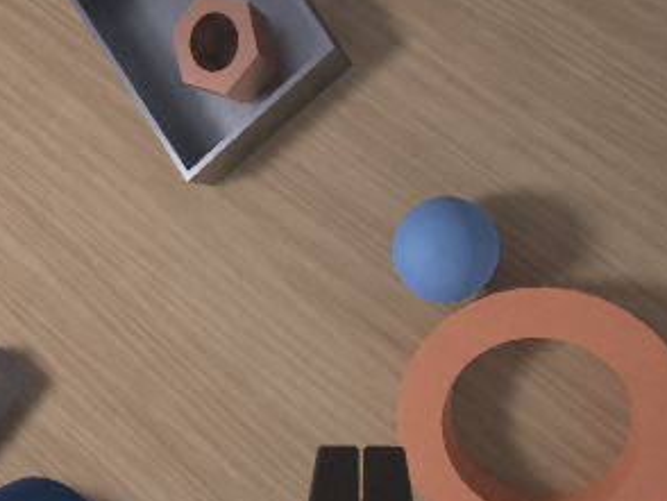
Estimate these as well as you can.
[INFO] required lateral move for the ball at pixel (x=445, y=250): right
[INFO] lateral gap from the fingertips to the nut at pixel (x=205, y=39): left 0.07 meters
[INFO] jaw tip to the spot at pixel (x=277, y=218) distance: 0.18 meters
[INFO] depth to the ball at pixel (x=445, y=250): 0.21 meters
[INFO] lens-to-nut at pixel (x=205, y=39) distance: 0.26 meters
